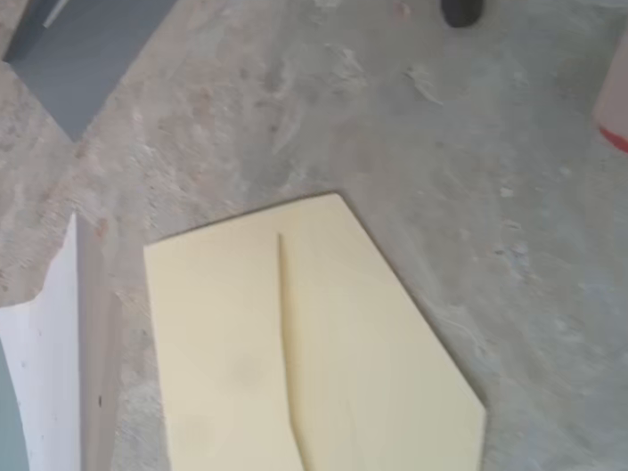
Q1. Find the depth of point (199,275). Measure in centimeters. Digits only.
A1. 38.4

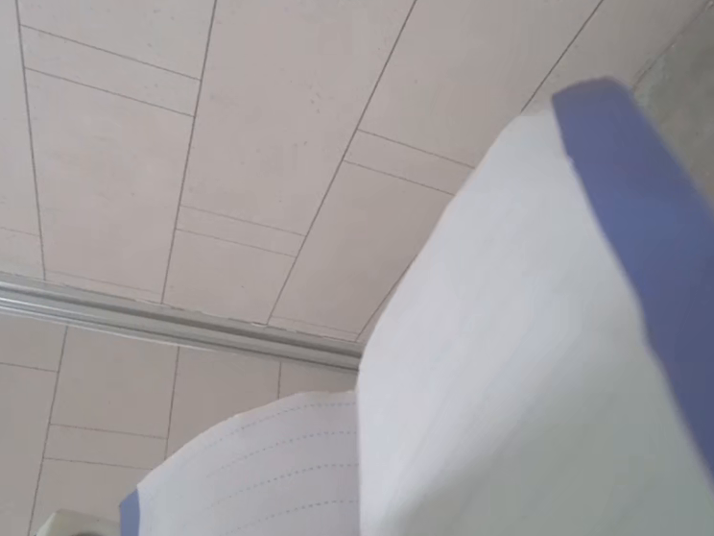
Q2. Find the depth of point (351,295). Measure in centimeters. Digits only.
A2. 79.2

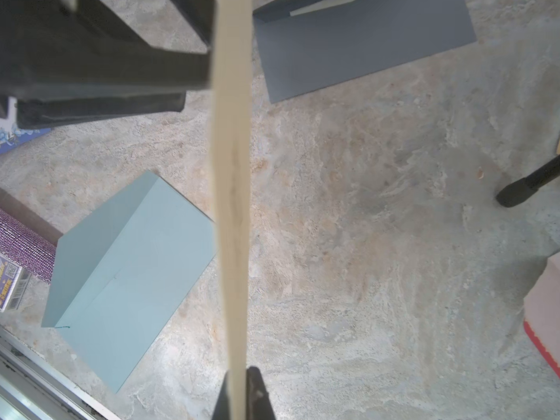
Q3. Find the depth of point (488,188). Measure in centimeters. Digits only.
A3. 30.7

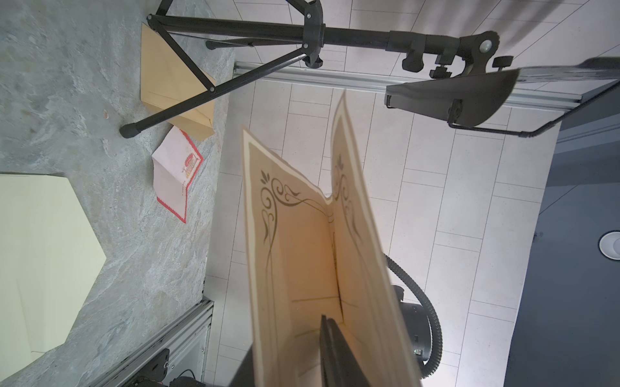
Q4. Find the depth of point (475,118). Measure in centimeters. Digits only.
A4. 17.4

